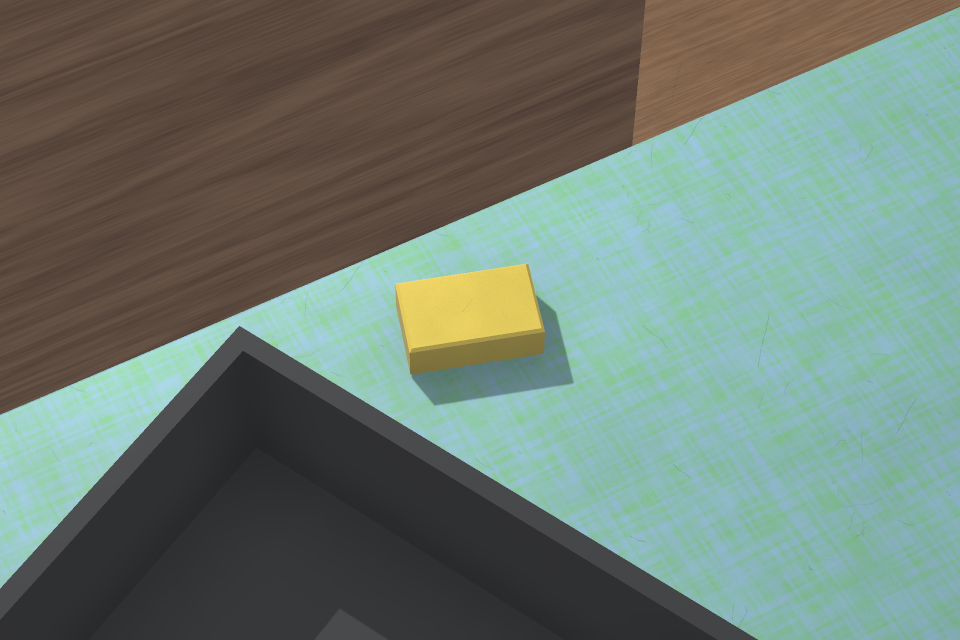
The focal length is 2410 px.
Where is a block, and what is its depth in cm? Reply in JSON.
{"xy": [469, 318], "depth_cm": 99.8}
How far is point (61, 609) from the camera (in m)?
0.897
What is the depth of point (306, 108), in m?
1.467
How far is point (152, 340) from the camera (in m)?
1.575
